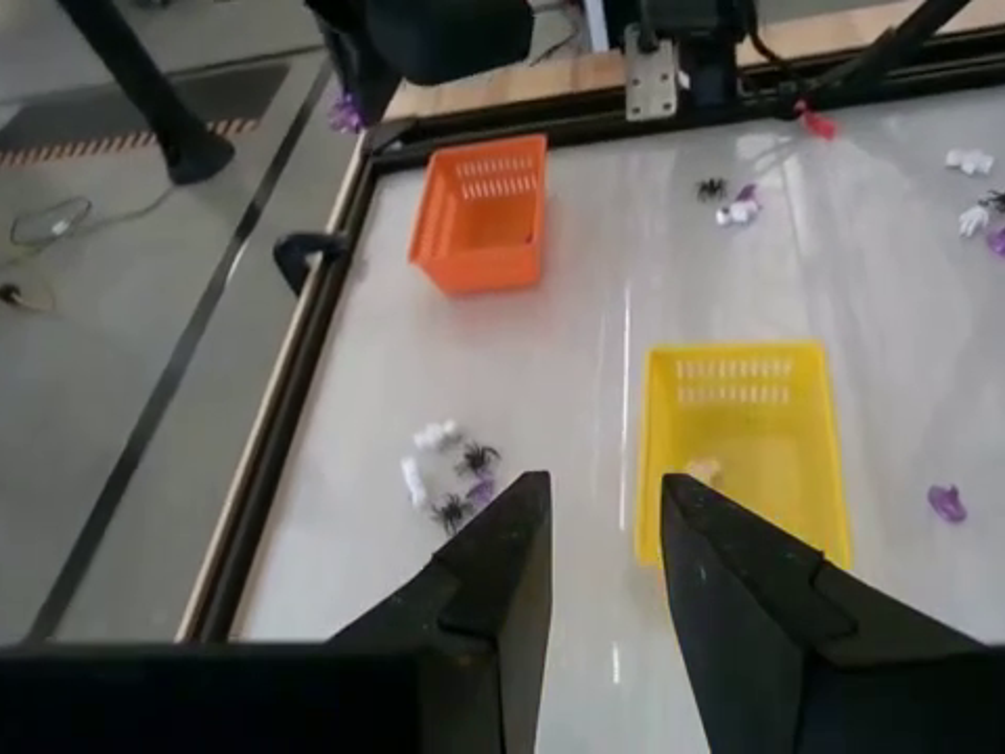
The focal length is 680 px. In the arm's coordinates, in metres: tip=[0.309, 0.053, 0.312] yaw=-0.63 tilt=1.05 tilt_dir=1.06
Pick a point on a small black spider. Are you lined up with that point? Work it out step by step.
Small black spider: pixel (478, 459)
Spot straight below the gripper: below the picture
Offset right in the picture ≈ -0.130 m
Offset up in the picture ≈ 0.219 m
Picture right, in the arm's axes = (cos(yaw), sin(yaw)) = (cos(-0.63), sin(-0.63)) = (0.808, -0.589)
Picture up, in the arm's axes = (-sin(yaw), cos(yaw)) = (0.589, 0.808)
Move = offset right × picture right + offset up × picture up = -0.130 × (0.808, -0.589) + 0.219 × (0.589, 0.808) = (0.024, 0.254) m
New position = tip + move = (0.309, 0.053) + (0.024, 0.254) = (0.333, 0.307) m
Distance to move = √(0.024² + 0.254²) = 0.255 m
Lined up (within 0.02 m)? 0.255 ≥ 0.02, so no
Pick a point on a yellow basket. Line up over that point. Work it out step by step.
Yellow basket: pixel (738, 407)
Spot straight below the gripper: below the picture
Offset right in the picture ≈ 0.059 m
Offset up in the picture ≈ 0.233 m
Picture right, in the arm's axes = (cos(yaw), sin(yaw)) = (cos(-0.63), sin(-0.63)) = (0.808, -0.589)
Picture up, in the arm's axes = (-sin(yaw), cos(yaw)) = (0.589, 0.808)
Move = offset right × picture right + offset up × picture up = 0.059 × (0.808, -0.589) + 0.233 × (0.589, 0.808) = (0.185, 0.154) m
New position = tip + move = (0.309, 0.053) + (0.185, 0.154) = (0.494, 0.207) m
Distance to move = √(0.185² + 0.154²) = 0.241 m
Lined up before the move (within 0.02 m)? 0.241 ≥ 0.02, so no
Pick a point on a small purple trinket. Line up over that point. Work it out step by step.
Small purple trinket: pixel (943, 495)
Spot straight below the gripper: below the picture
Offset right in the picture ≈ 0.170 m
Offset up in the picture ≈ 0.155 m
Picture right, in the arm's axes = (cos(yaw), sin(yaw)) = (cos(-0.63), sin(-0.63)) = (0.808, -0.589)
Picture up, in the arm's axes = (-sin(yaw), cos(yaw)) = (0.589, 0.808)
Move = offset right × picture right + offset up × picture up = 0.170 × (0.808, -0.589) + 0.155 × (0.589, 0.808) = (0.229, 0.025) m
New position = tip + move = (0.309, 0.053) + (0.229, 0.025) = (0.538, 0.078) m
Distance to move = √(0.229² + 0.025²) = 0.230 m
Lined up before the move (within 0.02 m)? 0.230 ≥ 0.02, so no
